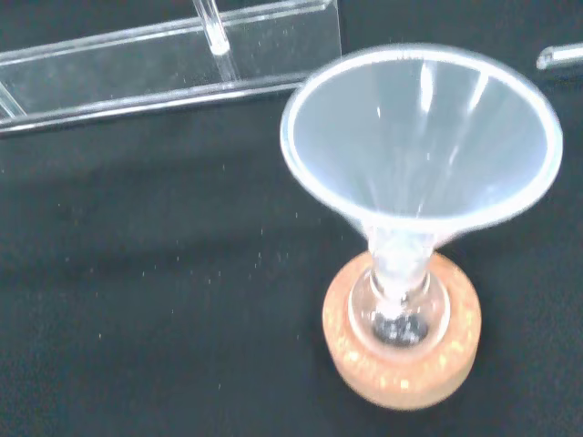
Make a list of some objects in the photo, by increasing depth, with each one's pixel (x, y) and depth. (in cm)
- round cork stand: [425, 381]; 26.7 cm
- clear acrylic tray: [211, 55]; 46.9 cm

